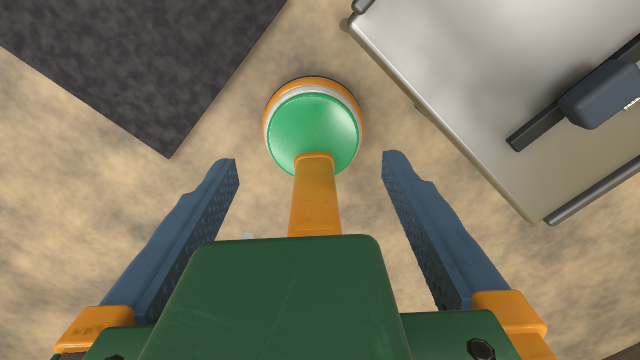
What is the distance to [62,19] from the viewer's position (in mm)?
1078

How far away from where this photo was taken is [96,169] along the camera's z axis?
54.77 inches

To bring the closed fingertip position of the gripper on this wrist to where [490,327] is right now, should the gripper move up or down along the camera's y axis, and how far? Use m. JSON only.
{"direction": "down", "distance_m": 0.035}

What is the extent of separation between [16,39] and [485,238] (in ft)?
7.39

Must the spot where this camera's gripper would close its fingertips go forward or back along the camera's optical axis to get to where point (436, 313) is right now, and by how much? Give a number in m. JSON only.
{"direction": "back", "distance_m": 0.107}

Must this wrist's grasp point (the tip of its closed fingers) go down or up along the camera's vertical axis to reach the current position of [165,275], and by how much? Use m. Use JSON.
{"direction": "down", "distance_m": 0.035}

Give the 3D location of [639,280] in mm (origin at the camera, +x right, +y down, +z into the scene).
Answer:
(1925, 606, 1800)

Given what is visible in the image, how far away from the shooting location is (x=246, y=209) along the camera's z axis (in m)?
1.51

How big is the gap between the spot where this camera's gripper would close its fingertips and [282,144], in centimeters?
98.5

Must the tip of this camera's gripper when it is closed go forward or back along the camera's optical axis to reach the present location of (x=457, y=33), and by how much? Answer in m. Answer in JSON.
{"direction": "forward", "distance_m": 0.278}

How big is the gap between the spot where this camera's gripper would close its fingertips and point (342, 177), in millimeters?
1270

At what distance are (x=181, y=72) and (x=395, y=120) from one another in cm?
89.8

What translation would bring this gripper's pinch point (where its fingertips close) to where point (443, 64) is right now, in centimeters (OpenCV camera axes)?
(19.9, -17.4, 29.8)

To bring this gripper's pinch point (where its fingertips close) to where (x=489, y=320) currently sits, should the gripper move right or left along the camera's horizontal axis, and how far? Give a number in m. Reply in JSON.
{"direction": "right", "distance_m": 0.039}

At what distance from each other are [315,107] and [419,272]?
3.927 ft

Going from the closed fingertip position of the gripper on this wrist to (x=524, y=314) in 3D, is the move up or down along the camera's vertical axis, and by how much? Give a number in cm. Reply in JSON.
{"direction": "down", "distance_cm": 3.8}

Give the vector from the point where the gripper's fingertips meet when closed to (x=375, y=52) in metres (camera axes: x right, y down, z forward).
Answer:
(0.091, -0.189, 0.290)

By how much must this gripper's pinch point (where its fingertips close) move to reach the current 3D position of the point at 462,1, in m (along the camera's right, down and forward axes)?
(0.210, -0.248, 0.258)

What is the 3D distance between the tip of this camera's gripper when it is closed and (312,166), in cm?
88.7

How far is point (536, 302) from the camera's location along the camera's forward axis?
1.88m
